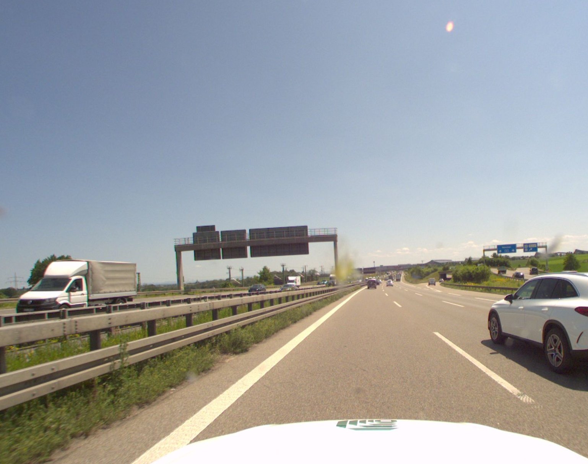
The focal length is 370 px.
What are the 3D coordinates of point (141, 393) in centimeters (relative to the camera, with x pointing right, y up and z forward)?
(-188, -202, 489)

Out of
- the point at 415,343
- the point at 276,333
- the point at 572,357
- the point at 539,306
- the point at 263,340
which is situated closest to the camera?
the point at 572,357

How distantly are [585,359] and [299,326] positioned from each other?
968 cm

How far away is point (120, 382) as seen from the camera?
509cm

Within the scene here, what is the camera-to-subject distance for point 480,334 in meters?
9.46

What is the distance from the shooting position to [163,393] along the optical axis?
520 centimetres

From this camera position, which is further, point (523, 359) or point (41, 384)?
point (523, 359)

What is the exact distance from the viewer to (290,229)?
5721 cm

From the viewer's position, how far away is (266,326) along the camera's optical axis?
10.4m

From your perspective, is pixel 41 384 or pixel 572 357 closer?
pixel 41 384

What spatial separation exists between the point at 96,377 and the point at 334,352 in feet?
14.8

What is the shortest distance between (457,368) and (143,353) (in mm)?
5029

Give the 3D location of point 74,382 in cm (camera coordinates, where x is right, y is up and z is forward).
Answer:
(-241, -169, 451)

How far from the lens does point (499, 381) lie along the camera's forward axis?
4.96m

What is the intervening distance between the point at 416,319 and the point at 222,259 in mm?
47999

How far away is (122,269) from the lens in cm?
2664

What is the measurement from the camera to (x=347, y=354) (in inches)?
300

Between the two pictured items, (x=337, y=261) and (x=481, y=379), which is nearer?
(x=481, y=379)

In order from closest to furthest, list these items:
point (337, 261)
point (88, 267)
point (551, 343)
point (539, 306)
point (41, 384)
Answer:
point (41, 384), point (551, 343), point (539, 306), point (88, 267), point (337, 261)

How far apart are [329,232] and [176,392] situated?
166 feet

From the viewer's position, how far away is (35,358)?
7.18 metres

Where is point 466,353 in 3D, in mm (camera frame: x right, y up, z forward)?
(3623, -2497, 7076)

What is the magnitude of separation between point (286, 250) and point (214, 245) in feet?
34.9
